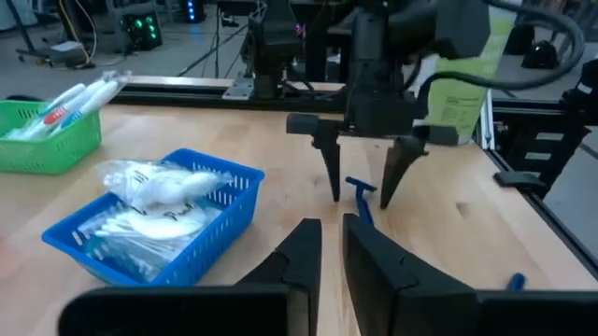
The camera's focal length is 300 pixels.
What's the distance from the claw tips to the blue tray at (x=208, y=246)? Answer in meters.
0.170m
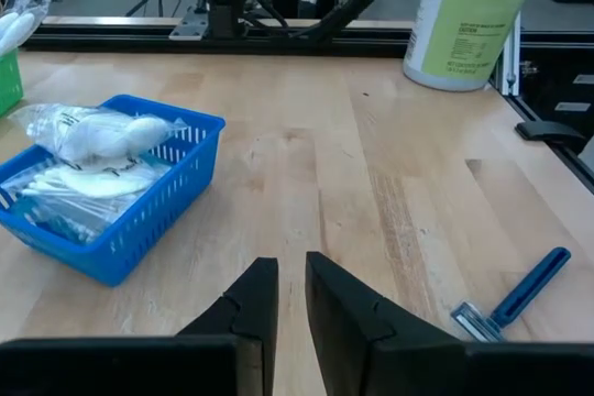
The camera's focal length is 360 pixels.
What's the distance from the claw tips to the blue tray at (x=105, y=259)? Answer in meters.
0.136m
